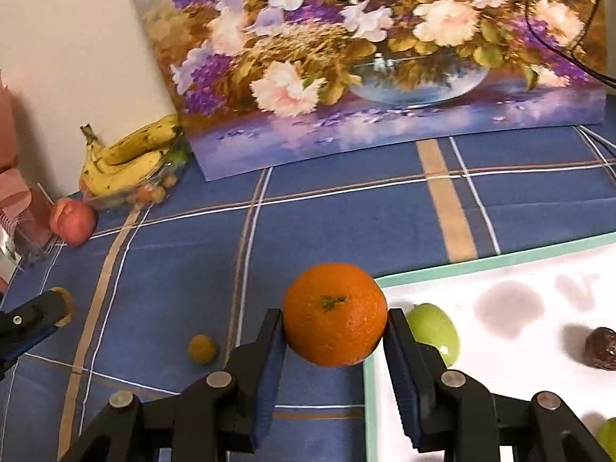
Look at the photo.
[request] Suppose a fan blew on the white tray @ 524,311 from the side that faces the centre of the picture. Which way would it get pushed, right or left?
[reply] right
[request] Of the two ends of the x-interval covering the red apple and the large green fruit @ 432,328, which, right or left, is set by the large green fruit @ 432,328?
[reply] right
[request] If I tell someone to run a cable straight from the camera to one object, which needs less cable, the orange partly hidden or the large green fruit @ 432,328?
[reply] the orange partly hidden
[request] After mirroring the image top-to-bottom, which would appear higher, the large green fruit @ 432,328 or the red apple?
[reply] the large green fruit
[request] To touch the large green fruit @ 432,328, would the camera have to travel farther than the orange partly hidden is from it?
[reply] yes
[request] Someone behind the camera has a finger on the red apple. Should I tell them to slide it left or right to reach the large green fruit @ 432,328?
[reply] right
